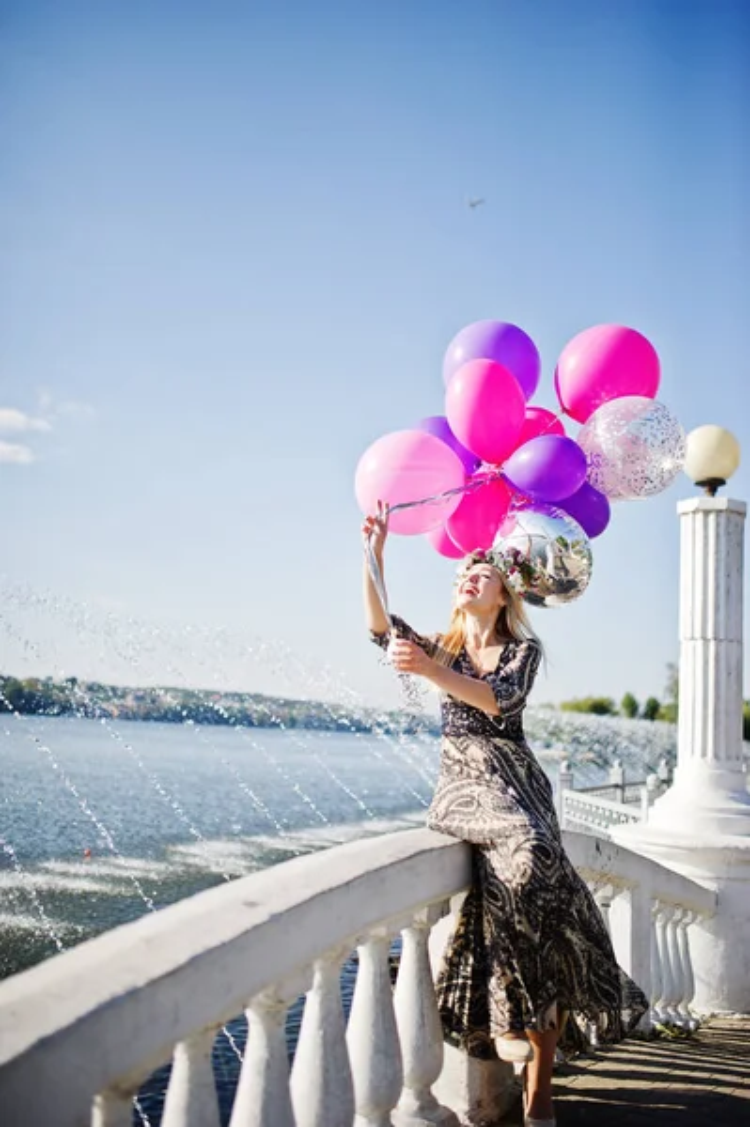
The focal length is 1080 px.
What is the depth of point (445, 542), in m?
5.01
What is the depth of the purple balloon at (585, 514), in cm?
492.2
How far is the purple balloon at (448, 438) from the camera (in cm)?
487.9
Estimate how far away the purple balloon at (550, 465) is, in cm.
454.3
